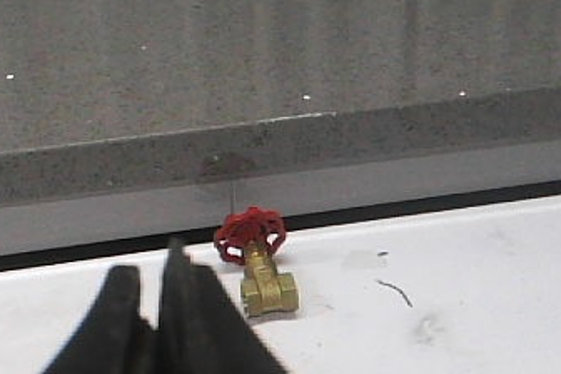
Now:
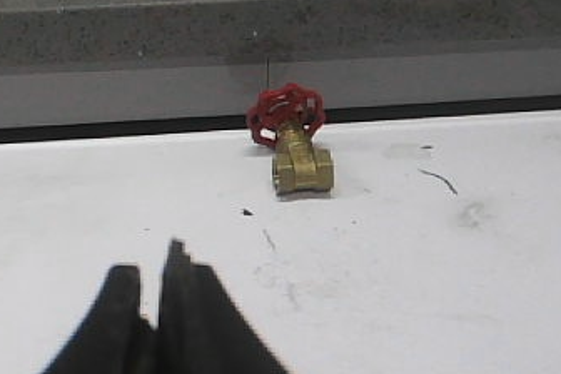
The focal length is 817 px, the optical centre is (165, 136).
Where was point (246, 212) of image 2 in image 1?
hidden
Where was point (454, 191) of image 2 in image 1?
[409, 302]
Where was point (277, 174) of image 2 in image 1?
[246, 298]
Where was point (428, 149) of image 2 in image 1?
[384, 256]
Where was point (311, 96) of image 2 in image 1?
[272, 218]
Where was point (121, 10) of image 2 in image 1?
[90, 147]
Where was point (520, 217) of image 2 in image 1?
[469, 329]
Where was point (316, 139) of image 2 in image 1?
[279, 253]
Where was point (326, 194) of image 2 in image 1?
[292, 314]
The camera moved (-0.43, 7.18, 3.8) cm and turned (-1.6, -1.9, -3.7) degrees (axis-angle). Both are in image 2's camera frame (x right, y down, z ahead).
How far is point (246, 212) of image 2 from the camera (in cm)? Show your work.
Same point in image 1: hidden, so can't triangulate
Depth ≈ 48.4 cm
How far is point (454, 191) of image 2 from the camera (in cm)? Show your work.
Same point in image 1: (409, 302)
Lens distortion: small
With the camera's turn undone = (409, 302) rotated by (1.6, 1.9, 3.7) degrees = (427, 296)
Disparity in y = 296 − 191 = 105 px
Pixels from centre = 296 − 136 = 160 px
Depth = (focal length × move down − pixels from centre × move ahead) / disparity = (817 × 7.18 − 160 × 3.8) / 105 = (5866.06 − 608) / 105 = 5258.06 / 105 = 50.1 cm
